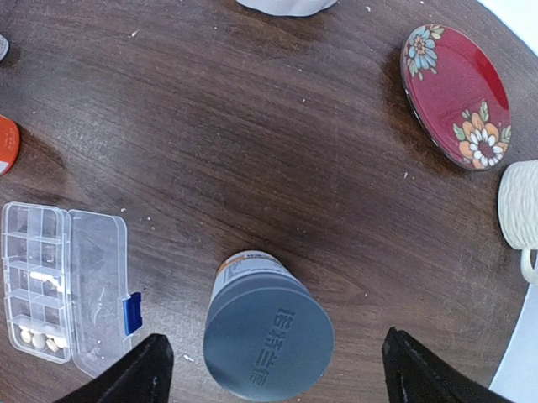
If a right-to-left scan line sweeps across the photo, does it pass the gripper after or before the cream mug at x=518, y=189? After
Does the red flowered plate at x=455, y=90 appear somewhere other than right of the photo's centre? No
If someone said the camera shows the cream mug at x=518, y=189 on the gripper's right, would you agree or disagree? Agree
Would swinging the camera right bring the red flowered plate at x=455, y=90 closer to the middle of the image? Yes
